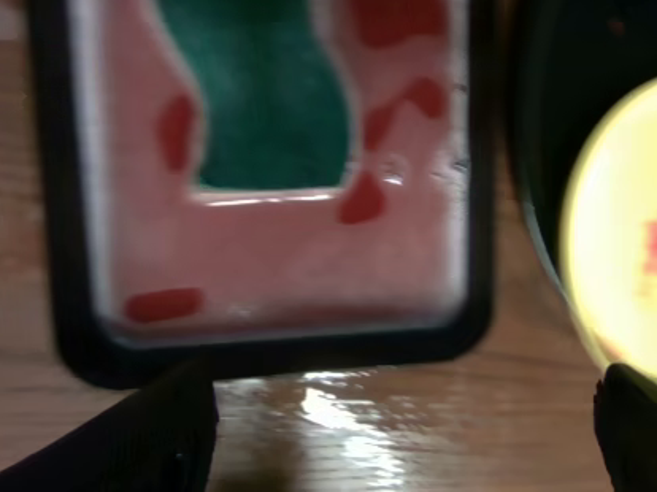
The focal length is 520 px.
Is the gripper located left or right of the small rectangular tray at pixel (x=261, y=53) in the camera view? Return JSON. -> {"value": "right"}
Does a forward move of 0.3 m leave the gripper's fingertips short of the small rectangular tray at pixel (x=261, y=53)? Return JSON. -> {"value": false}
